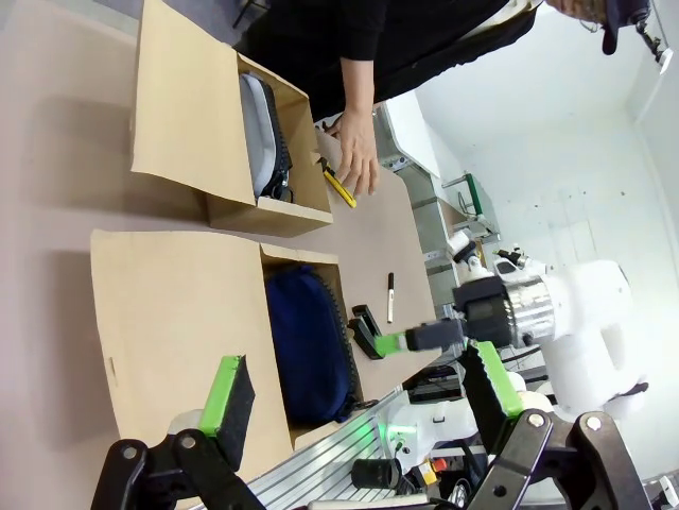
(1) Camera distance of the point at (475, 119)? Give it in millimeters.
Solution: 3069
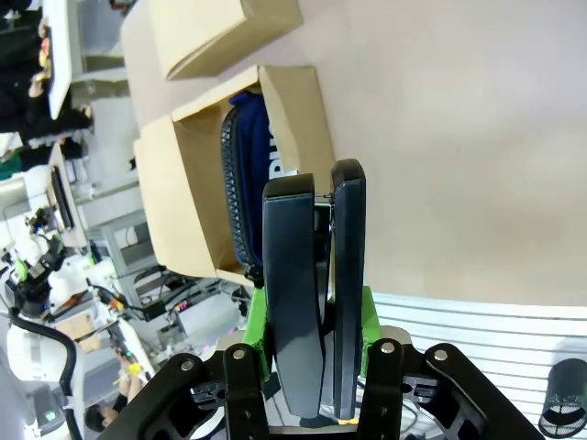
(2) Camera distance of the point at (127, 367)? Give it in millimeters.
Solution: 2163
